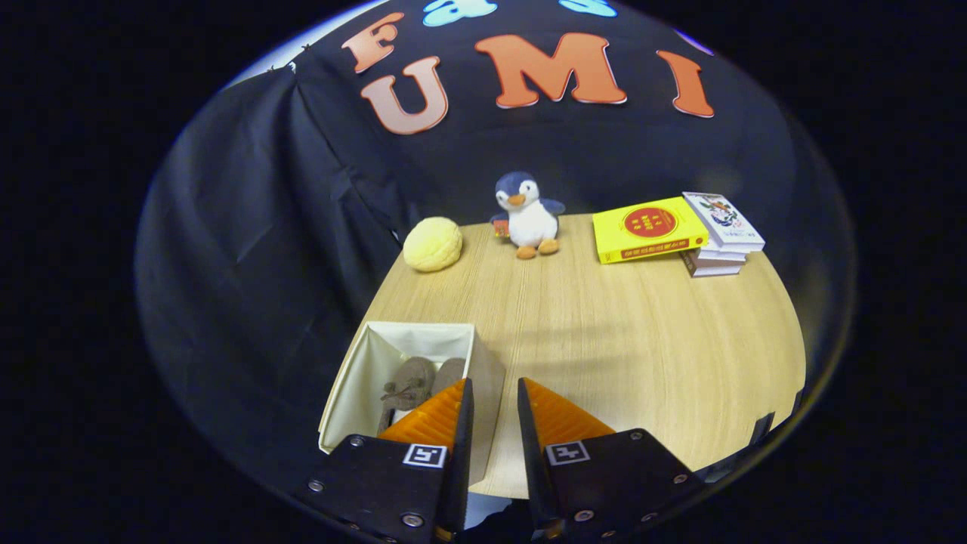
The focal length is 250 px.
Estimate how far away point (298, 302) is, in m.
0.699
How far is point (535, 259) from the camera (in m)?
0.583
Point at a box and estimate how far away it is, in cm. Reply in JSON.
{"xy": [390, 342], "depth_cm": 38.0}
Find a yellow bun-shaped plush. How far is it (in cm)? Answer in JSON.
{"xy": [434, 240], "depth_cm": 59.0}
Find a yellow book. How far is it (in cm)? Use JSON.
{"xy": [656, 227], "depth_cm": 45.8}
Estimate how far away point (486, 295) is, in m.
0.547
